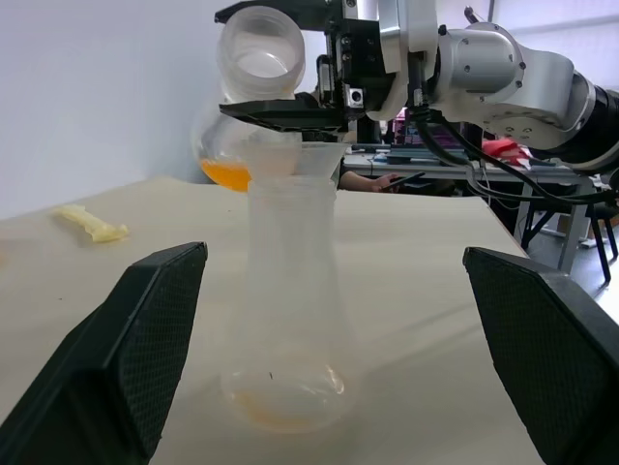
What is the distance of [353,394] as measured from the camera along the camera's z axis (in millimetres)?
228

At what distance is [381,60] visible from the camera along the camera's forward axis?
212 mm

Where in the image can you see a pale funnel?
(292, 156)

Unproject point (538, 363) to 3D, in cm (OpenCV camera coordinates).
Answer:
(4.3, 2.4, 7.0)

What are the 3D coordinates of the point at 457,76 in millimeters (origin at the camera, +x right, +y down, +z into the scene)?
(97, -103, 245)

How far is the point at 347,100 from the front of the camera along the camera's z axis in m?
0.212

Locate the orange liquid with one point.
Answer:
(227, 174)

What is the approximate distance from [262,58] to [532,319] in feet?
0.682

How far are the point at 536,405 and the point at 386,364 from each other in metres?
0.198

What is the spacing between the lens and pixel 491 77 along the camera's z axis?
0.818 ft

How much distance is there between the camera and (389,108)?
0.235 metres

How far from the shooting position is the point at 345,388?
234 millimetres

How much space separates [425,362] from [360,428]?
8.1 centimetres

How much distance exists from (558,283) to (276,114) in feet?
0.552

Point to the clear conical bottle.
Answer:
[291, 292]

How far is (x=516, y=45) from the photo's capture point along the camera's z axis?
0.252m

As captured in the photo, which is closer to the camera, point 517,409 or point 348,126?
point 517,409

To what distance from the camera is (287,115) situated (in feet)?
0.685

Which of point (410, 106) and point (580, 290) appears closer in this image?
point (580, 290)

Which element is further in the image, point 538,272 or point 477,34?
point 477,34
